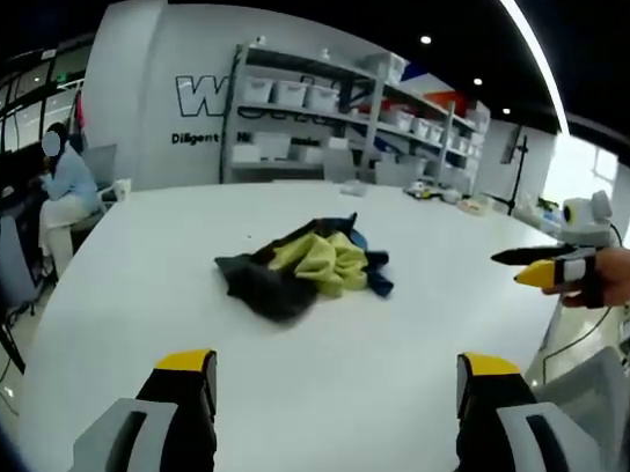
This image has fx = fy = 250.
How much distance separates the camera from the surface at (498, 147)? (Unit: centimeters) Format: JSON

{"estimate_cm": 414.4}

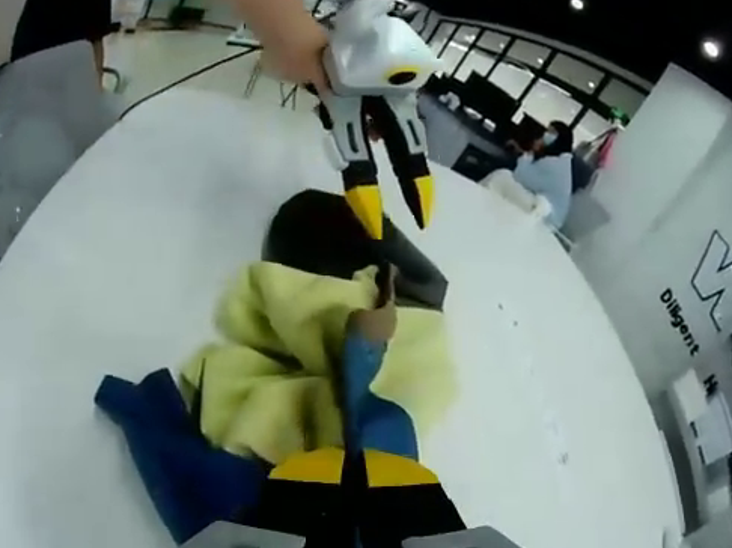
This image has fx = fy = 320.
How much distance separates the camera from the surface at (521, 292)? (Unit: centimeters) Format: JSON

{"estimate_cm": 49.8}

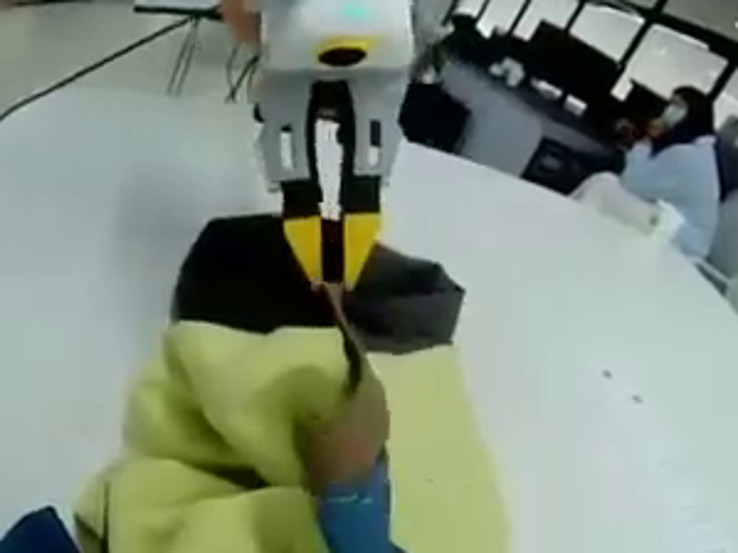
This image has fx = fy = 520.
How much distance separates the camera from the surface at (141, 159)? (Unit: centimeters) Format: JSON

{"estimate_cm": 46.0}

